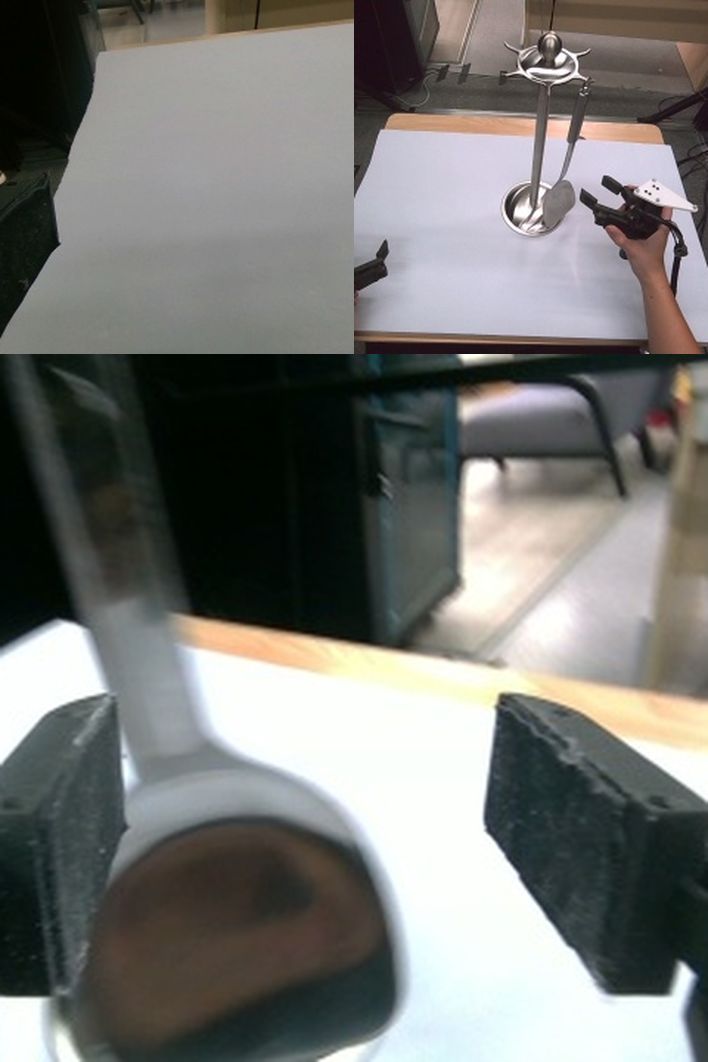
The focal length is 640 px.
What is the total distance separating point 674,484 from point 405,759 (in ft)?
4.06

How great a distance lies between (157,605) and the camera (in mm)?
189

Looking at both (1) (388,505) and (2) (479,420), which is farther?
(2) (479,420)

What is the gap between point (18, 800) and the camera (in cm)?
7.1

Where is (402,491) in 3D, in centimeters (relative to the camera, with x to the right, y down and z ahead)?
(12.4, -58.2, 175.9)

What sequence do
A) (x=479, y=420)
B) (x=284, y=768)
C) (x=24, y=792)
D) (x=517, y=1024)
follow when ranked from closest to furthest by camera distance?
(x=24, y=792) → (x=517, y=1024) → (x=284, y=768) → (x=479, y=420)

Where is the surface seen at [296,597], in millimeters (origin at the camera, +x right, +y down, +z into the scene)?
(-150, -281, 1628)

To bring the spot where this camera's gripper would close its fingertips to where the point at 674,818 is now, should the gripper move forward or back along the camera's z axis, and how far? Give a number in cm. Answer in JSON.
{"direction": "back", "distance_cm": 3.8}

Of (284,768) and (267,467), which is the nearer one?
(284,768)

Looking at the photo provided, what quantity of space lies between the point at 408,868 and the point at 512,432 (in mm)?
3040

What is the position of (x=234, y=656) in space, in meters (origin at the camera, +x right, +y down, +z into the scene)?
(-0.103, -0.044, 0.539)

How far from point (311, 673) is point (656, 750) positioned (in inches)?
8.75

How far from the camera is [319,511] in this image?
5.031 ft

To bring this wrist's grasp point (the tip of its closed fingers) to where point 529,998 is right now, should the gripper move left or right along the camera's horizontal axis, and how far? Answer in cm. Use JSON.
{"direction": "right", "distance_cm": 7.1}

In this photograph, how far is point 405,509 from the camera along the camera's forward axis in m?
1.81

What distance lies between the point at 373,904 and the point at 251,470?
1346mm

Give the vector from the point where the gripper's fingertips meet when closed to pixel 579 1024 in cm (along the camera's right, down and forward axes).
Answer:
(8.5, 10.3, 12.2)

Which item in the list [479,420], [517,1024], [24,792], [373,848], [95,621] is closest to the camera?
[24,792]

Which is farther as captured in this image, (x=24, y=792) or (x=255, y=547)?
(x=255, y=547)

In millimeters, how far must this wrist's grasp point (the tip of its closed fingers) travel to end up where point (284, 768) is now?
268

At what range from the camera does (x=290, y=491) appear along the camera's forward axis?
4.831 ft

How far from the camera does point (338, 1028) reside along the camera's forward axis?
0.769ft

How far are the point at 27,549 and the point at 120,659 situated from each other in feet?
4.20

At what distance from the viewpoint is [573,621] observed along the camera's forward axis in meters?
2.05

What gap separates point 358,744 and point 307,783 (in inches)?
1.75

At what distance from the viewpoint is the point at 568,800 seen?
87mm

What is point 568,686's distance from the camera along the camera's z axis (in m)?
0.45
